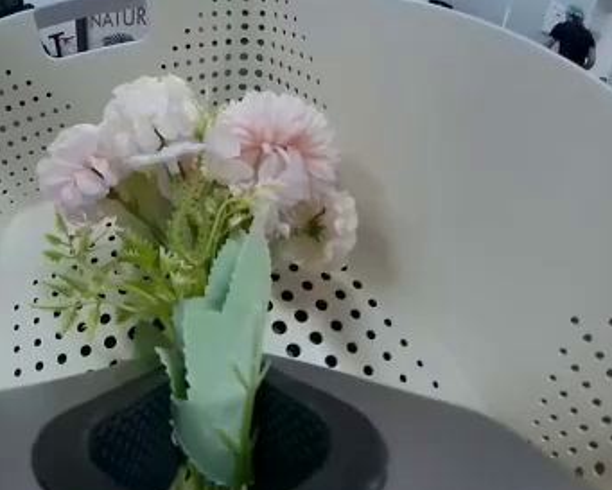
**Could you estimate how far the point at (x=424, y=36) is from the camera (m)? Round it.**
around 0.10m

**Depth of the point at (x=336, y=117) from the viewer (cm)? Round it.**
around 15cm

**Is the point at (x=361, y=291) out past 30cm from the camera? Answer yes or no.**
no

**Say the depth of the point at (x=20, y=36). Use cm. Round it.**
around 7cm

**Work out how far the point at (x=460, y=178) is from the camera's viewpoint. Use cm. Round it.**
around 11cm

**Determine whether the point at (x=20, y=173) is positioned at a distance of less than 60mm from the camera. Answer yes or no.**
no

